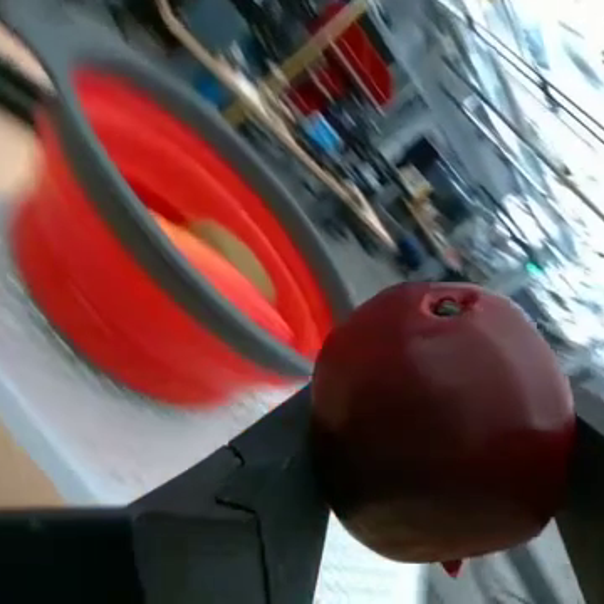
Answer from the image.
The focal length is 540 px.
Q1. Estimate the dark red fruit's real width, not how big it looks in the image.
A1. 4.0 centimeters

